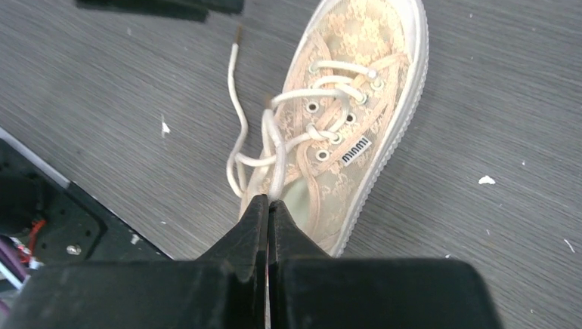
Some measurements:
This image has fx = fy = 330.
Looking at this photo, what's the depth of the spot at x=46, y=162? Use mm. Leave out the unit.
344
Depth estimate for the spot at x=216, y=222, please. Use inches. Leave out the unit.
11.4
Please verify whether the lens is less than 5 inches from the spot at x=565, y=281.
No.
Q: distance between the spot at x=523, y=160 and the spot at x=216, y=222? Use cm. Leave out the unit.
24.5
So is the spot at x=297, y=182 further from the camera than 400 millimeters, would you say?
No.
